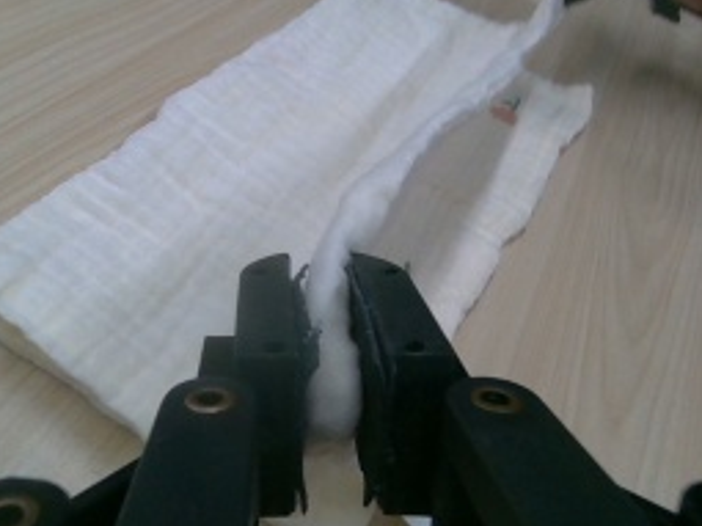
Question: Report the depth value at the point at [105, 287]. Report lengths in inches. Tell me briefly.
Answer: Approximately 6.4 in.

Question: I'd like the distance from the camera to the point at [48, 39]. Report lengths in inches. Tell me briefly.
Answer: Maybe 8.9 in.

Question: Checking: how far is the point at [279, 136] from my camera right now in inches? Tell me briefly.
Answer: 9.1 in.

Question: Depth-wise, which is further back, the point at [678, 386] or the point at [422, 100]? Answer in a sentence.
Answer: The point at [422, 100] is deeper.

